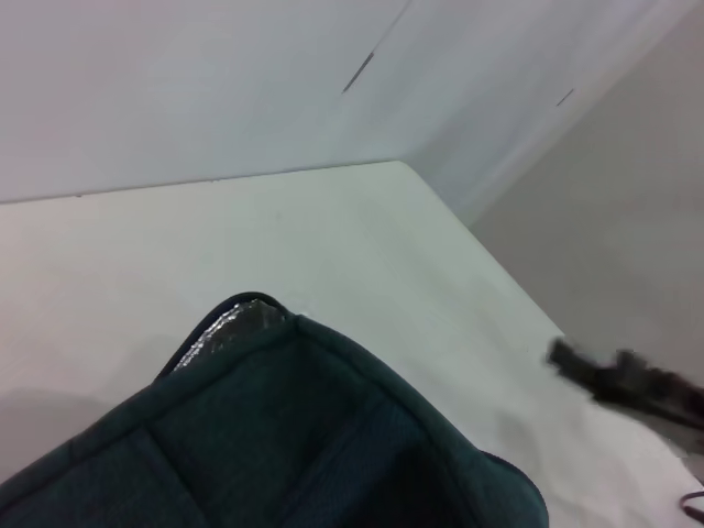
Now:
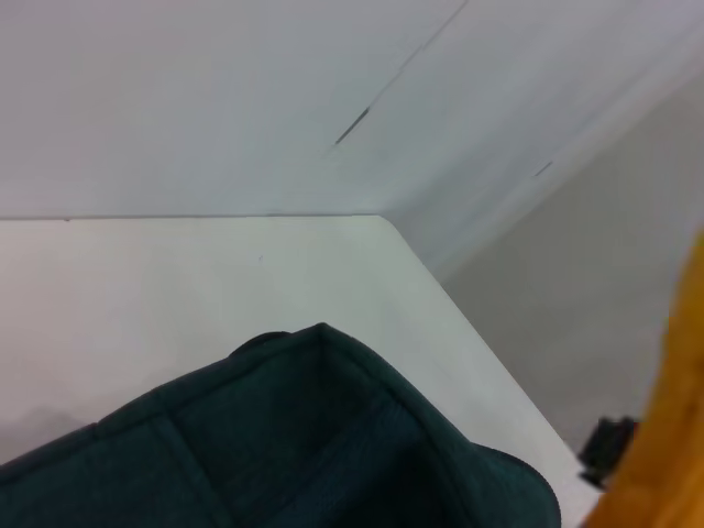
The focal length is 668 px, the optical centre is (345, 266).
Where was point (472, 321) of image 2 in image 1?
[505, 258]
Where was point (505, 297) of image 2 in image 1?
[537, 231]
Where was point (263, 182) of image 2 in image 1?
[272, 138]
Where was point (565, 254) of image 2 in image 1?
[597, 181]
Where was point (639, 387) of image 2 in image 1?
[680, 311]
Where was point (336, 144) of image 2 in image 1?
[343, 93]
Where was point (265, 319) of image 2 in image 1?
[286, 277]
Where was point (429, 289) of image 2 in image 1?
[453, 232]
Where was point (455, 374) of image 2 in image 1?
[485, 315]
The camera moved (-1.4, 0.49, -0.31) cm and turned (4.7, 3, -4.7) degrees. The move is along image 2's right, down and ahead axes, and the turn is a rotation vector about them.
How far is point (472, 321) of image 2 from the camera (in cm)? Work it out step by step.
Same point in image 1: (505, 258)
Lens distortion: small
Corrected for the turn = (505, 258) rotated by (-4.7, -3, 4.7) degrees = (467, 324)
Disparity in x = 467 - 472 = -5 px, too small to triangulate
Depth by eye: about 158.6 cm
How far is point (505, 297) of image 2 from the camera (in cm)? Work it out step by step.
Same point in image 1: (537, 231)
Lens distortion: small
Corrected for the turn = (537, 231) rotated by (-4.7, -3, 4.7) degrees = (500, 300)
Disparity in x = 500 - 505 = -5 px, too small to triangulate
Depth by eye: about 154.0 cm
